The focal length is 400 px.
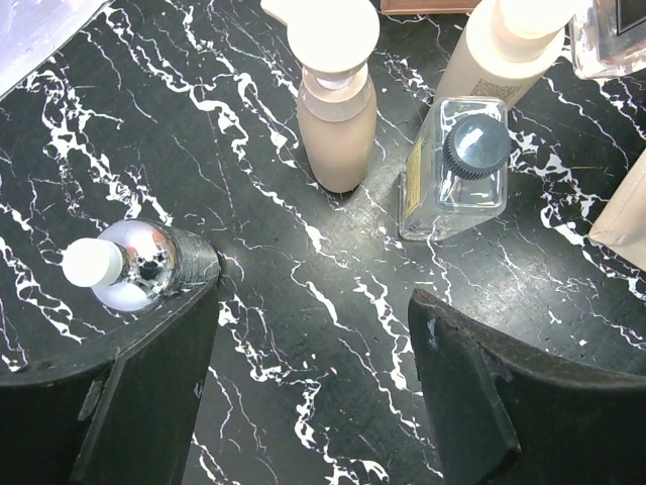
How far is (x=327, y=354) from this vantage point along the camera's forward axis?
1.286 ft

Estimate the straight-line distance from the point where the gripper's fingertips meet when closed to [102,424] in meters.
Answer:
0.09

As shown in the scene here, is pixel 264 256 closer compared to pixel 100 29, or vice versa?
pixel 264 256

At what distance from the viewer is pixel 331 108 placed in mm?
254

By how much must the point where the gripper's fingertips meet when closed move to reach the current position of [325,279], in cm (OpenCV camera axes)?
(1.2, 1.5, 24.9)

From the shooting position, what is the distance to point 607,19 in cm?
24.5

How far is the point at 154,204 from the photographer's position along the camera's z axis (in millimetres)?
420

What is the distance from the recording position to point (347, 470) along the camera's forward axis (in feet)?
1.25

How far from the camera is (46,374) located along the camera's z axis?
6.6 centimetres

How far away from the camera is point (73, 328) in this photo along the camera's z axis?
415 millimetres

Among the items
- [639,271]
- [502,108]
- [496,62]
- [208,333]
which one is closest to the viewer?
[208,333]

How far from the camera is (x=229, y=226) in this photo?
1.350ft

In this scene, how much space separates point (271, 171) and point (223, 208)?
63 millimetres

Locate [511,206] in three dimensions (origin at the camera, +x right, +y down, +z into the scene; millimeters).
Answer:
(194, -38, 391)

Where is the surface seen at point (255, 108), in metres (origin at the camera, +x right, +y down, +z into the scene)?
(-0.064, -0.145, 0.421)

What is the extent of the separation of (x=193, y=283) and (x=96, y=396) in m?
0.27

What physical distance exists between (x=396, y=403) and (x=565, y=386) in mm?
355

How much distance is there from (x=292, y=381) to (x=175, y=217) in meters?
0.21

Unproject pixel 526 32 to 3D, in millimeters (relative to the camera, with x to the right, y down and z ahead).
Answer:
(135, -136, 251)

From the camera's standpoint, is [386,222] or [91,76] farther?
[91,76]

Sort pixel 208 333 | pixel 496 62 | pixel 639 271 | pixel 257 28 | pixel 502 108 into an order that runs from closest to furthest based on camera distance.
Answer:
pixel 208 333 < pixel 502 108 < pixel 496 62 < pixel 639 271 < pixel 257 28

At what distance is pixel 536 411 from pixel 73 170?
0.49 m

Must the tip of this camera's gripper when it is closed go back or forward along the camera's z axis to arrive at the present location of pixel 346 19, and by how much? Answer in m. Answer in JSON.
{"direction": "forward", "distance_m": 0.055}

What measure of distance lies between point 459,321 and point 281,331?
30.9 centimetres

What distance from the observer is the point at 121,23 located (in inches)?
17.44

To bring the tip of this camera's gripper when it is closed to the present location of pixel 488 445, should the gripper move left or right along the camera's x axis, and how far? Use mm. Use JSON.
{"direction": "right", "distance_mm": 36}

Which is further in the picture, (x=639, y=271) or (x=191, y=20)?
(x=191, y=20)
